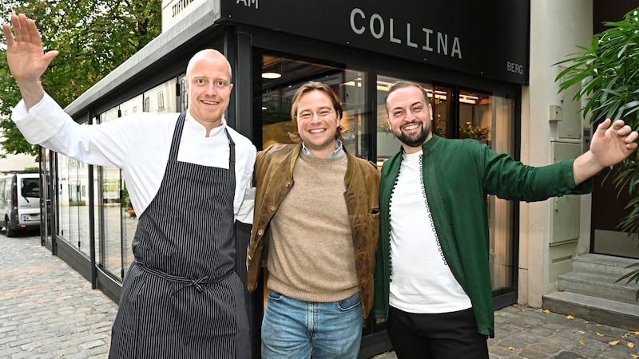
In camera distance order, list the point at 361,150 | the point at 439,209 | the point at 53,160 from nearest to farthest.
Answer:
the point at 439,209 → the point at 361,150 → the point at 53,160

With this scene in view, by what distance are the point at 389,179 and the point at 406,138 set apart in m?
0.23

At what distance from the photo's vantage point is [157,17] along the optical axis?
502 inches

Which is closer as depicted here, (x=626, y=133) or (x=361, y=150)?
(x=626, y=133)

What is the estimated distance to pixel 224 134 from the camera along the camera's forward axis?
6.75 ft

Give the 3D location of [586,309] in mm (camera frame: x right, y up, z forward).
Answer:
(3065, -1489, 5242)

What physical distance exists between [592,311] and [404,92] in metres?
4.46

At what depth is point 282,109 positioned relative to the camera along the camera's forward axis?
3.56 metres

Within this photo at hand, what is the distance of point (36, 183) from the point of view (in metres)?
14.3

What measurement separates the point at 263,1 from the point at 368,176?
1.56 meters

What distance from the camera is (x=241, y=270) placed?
3.28 m

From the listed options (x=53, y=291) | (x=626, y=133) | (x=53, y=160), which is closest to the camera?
(x=626, y=133)

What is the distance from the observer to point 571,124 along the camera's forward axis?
585 centimetres

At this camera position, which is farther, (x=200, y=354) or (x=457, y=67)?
(x=457, y=67)

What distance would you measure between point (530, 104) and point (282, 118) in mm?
3709

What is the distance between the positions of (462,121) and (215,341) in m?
4.21

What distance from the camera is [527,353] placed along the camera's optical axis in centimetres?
430

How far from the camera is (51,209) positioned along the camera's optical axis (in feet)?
33.9

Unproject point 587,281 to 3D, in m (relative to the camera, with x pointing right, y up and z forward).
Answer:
(3.29, -1.25, 5.61)

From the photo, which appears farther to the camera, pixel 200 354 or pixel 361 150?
pixel 361 150

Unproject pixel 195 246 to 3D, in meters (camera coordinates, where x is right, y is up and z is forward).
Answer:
(-0.50, -0.27, 1.85)

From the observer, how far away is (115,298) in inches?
245

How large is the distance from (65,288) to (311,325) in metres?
6.41
